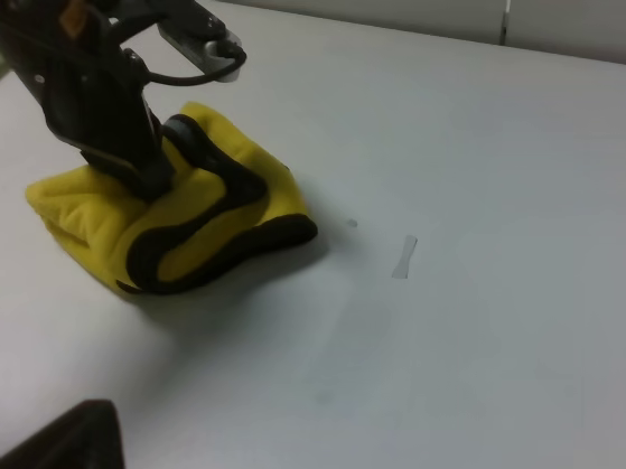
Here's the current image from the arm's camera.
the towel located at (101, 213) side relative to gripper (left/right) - left
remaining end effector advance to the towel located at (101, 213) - 31.1cm
